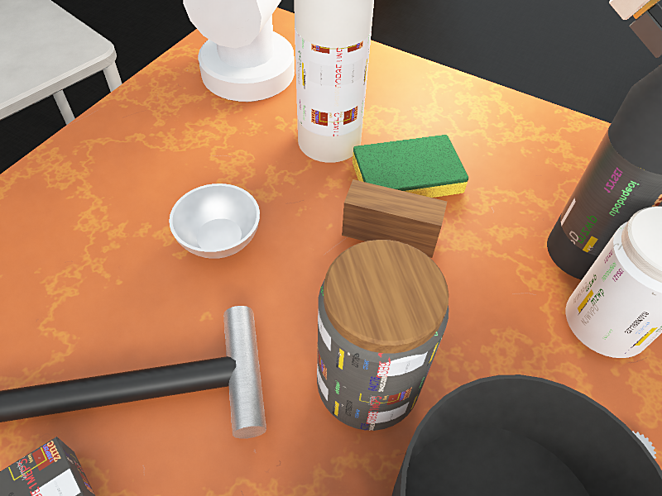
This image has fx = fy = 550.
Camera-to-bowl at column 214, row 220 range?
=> It's 579 mm away.
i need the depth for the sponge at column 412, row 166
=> Close to 606 mm.
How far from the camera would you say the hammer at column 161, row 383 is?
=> 448 mm, roughly.
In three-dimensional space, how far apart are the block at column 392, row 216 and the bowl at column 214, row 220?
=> My estimate is 188 mm.
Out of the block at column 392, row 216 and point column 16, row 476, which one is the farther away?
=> The block at column 392, row 216, it's more distant.
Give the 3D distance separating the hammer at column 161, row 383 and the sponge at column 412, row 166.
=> Close to 342 mm.
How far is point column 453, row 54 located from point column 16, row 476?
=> Close to 1876 mm.
